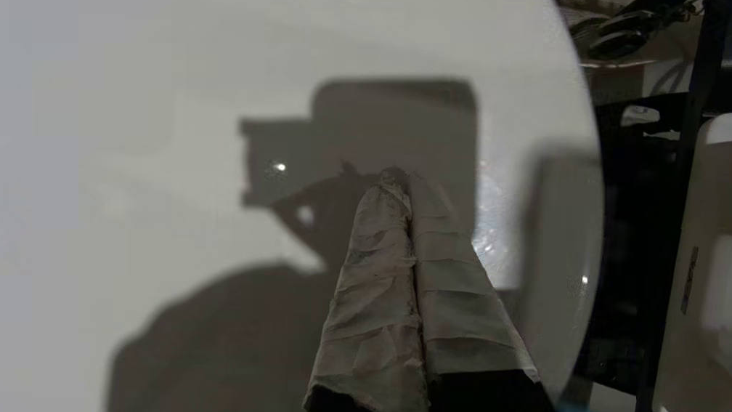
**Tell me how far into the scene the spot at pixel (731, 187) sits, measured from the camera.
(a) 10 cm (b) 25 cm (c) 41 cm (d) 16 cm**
(b)

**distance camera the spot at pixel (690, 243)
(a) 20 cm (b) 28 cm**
(b)

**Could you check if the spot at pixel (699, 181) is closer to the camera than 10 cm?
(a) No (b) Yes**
(a)

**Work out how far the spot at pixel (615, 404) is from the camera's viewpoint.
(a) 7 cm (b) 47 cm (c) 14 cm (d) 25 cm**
(b)

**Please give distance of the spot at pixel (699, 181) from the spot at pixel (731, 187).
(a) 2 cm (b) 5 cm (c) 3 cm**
(c)

